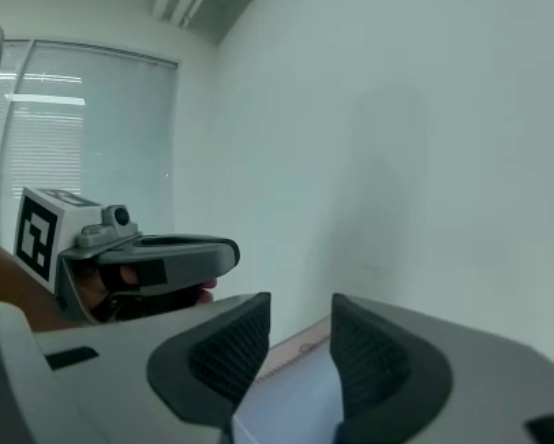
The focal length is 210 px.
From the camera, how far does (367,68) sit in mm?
449

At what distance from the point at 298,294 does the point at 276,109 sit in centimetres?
71.2

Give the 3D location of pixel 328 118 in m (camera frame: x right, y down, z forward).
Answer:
(0.157, -0.322, 0.578)

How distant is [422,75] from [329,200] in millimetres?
424

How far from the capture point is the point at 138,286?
0.428ft

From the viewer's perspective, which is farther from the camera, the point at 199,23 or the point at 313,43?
the point at 199,23

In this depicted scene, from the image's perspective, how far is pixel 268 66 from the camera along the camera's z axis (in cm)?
77.3

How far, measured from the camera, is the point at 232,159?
1.055 meters

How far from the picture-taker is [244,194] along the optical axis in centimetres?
97.0

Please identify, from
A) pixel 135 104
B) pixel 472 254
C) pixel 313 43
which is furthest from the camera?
pixel 135 104

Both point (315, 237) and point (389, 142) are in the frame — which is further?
point (315, 237)

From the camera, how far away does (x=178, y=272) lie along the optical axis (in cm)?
13.4

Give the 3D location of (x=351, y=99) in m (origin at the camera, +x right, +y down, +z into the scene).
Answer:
(0.211, -0.352, 0.506)

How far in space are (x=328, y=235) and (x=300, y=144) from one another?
12.80 inches

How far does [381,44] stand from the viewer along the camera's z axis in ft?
1.311

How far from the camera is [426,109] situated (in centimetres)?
36.3

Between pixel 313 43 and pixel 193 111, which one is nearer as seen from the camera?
pixel 313 43

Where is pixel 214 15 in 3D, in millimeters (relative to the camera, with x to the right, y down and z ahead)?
(-532, -1573, 1127)

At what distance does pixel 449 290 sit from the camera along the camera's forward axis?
367mm

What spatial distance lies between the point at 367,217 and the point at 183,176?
1101mm

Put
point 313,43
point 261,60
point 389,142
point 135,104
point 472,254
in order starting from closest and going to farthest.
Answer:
point 472,254 → point 389,142 → point 313,43 → point 261,60 → point 135,104

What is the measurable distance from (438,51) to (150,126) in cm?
138.9

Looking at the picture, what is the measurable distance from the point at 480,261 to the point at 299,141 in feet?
2.060
